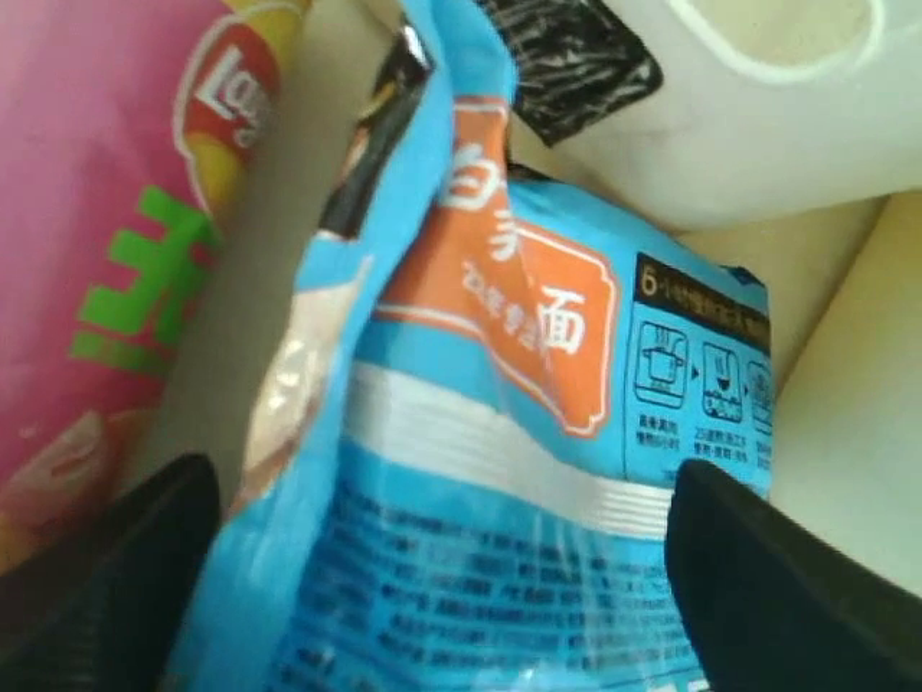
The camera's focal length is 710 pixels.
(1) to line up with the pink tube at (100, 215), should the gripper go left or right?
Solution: left
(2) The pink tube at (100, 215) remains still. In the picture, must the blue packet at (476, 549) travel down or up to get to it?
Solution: up
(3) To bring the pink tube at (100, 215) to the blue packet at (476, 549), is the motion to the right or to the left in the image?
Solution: right
